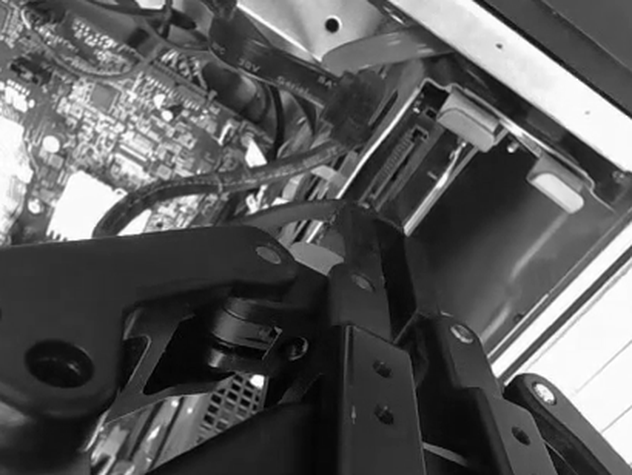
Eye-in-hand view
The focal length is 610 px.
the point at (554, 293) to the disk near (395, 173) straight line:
6.0 centimeters.
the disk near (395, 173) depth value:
18.2 centimeters.
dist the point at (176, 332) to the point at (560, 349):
32.2 centimeters.
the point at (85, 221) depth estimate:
34.3 centimeters.
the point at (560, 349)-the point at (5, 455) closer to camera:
The point at (5, 455).
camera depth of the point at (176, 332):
10.5 centimeters.
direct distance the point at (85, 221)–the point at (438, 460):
29.5 centimeters.
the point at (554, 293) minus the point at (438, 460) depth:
8.9 centimeters.
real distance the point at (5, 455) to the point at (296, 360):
5.3 centimeters.
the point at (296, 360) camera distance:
11.1 centimeters.
